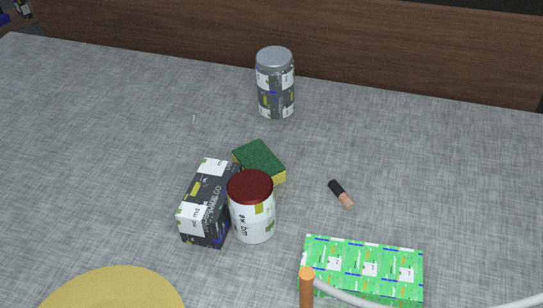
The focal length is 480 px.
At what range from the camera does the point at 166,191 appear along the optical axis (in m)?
0.887

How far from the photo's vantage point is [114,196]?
0.884 meters

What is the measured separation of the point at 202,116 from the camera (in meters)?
1.032

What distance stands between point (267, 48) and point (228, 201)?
35.9cm

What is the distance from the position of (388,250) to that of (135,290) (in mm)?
389

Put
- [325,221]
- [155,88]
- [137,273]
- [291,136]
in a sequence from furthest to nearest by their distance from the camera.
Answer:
[155,88] → [291,136] → [325,221] → [137,273]

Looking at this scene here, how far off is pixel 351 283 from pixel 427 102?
1.634 feet

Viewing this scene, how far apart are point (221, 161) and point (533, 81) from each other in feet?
2.407

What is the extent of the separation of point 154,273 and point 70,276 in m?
0.141

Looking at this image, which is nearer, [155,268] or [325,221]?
[155,268]

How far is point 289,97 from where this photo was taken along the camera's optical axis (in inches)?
38.58

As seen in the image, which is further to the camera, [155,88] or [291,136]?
[155,88]

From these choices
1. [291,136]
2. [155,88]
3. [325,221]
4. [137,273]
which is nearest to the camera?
[137,273]

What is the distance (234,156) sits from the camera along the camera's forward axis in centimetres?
90.5

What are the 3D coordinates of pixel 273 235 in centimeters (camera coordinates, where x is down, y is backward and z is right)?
(13.6, -80.9, 0.3)

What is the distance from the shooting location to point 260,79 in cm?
95.0

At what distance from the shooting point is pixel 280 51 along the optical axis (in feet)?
3.121

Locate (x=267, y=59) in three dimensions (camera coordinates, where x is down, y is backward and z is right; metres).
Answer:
(-0.181, -0.933, -0.008)

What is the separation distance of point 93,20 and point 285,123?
70.5cm

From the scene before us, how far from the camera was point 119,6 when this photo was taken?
129.4cm

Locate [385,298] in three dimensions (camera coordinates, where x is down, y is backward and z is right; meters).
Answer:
(0.204, -0.689, 0.162)

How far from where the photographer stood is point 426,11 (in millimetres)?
1044

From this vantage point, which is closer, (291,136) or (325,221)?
(325,221)
